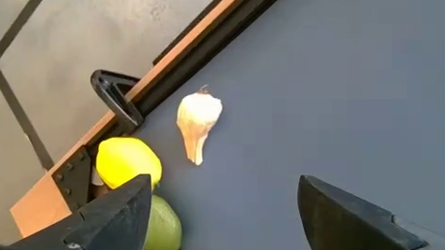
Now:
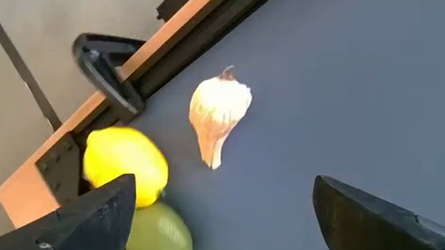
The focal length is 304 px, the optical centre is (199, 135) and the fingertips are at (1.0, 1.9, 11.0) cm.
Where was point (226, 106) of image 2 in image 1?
[203, 112]
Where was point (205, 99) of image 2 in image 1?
[187, 107]
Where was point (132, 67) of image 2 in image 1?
[134, 93]
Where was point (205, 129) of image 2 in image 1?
[188, 130]
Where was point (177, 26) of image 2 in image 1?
[168, 60]
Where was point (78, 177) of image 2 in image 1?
[88, 183]
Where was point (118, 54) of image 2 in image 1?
[123, 85]
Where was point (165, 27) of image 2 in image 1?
[159, 64]
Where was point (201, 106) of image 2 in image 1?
[185, 112]
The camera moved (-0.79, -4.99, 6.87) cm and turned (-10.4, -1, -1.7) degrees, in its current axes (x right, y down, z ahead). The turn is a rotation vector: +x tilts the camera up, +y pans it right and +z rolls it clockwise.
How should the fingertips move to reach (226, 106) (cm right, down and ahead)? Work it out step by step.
Match in image 1: (203, 112)
Lens distortion: small
Corrected for the turn = (203, 112) rotated by (10.4, 1, 1.7) degrees = (210, 55)
Parallax in y = 55 - 106 = -51 px
Pixels from centre = 55 - 135 = -80 px
Depth = (focal length · move down - pixels from centre · move ahead) / parallax = (304 · (-4.99) - (-80) · 6.87) / (-51) = (-1516.96 - (-549.6)) / (-51) = -967.36 / (-51) = 19.0 cm
Right of the camera = (x - centre x) · depth / focal length = (226 - 199) · 19.0 / 304 = 1.7 cm
Down from the camera = (y - centre y) · depth / focal length = (106 - 135) · 19.0 / 304 = -1.8 cm
Offset = (right, down, depth) - fingertips = (1.7, -1.8, 19.0) - (1.0, 1.9, 11.0) = (0.7, -3.7, 8.0) cm
Is that point where the fingertips would close? no
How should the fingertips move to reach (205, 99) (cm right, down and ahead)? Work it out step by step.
Match in image 1: (187, 107)
Lens distortion: small
Corrected for the turn = (187, 107) rotated by (10.4, 1, 1.7) degrees = (194, 50)
Parallax in y = 50 - 99 = -49 px
Pixels from centre = 50 - 135 = -85 px
Depth = (focal length · move down - pixels from centre · move ahead) / parallax = (304 · (-4.99) - (-85) · 6.87) / (-49) = (-1516.96 - (-583.95)) / (-49) = -933.01 / (-49) = 19.0 cm
Right of the camera = (x - centre x) · depth / focal length = (205 - 199) · 19.0 / 304 = 0.4 cm
Down from the camera = (y - centre y) · depth / focal length = (99 - 135) · 19.0 / 304 = -2.2 cm
Offset = (right, down, depth) - fingertips = (0.4, -2.2, 19.0) - (1.0, 1.9, 11.0) = (-0.6, -4.1, 8.0) cm
Is that point where the fingertips would close? no
